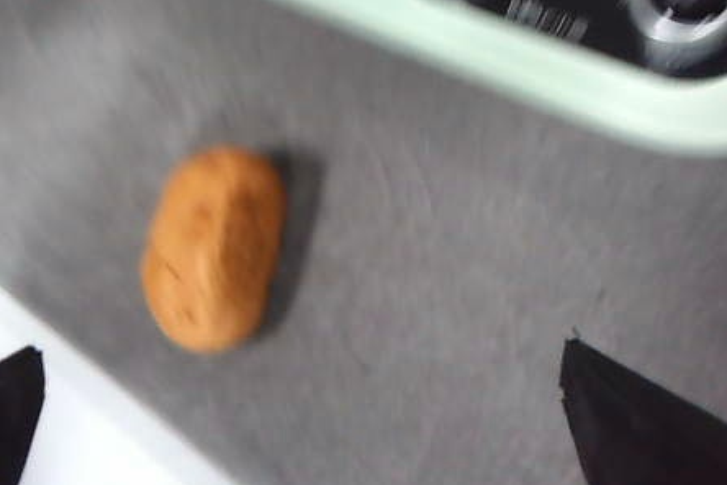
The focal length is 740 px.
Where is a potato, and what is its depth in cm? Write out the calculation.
Position in the image: (208, 262)
Edges: (188, 348), (236, 147)
Apparent span = sqrt((236 - 188)^2 + (348 - 147)^2) = 207 px
True span ≈ 9.1 cm
Distance from the camera = focal length * true span / apparent span = 740 * 9.1 / 207 = 32.5 cm
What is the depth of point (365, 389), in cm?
32.0
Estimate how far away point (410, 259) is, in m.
0.33
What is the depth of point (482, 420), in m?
0.30
